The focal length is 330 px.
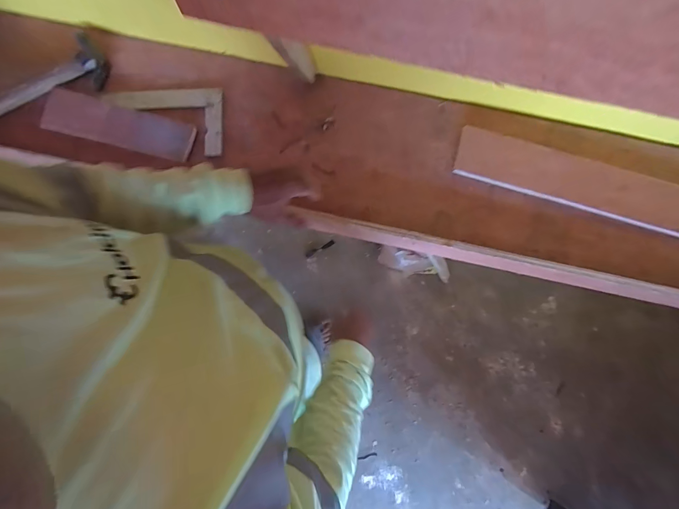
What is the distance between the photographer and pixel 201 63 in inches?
28.45

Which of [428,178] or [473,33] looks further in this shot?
[428,178]

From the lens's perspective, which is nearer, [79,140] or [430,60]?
[430,60]

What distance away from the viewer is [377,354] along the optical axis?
1.35 meters

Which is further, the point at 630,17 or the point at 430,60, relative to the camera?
the point at 430,60

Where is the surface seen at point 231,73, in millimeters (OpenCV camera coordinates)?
(-242, -406, 732)

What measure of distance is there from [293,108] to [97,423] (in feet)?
2.19

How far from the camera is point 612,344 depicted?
133.2 centimetres

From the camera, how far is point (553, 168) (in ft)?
2.23

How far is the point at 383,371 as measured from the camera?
4.392 feet

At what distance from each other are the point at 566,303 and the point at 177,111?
5.123 feet

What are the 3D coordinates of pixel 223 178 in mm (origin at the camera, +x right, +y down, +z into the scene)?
(-168, -110, 473)

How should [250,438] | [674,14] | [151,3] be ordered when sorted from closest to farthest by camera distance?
[674,14] → [250,438] → [151,3]

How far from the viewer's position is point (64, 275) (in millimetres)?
208

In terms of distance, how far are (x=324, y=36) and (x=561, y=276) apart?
0.67m

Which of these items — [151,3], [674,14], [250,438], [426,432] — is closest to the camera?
[674,14]

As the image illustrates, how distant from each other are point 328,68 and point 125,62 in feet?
1.45

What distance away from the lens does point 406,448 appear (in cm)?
129.0

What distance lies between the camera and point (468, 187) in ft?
2.25

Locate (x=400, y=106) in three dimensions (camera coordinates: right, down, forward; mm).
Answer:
(129, -312, 689)

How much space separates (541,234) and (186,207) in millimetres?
660

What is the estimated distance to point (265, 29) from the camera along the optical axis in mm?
201

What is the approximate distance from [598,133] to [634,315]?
1.05m
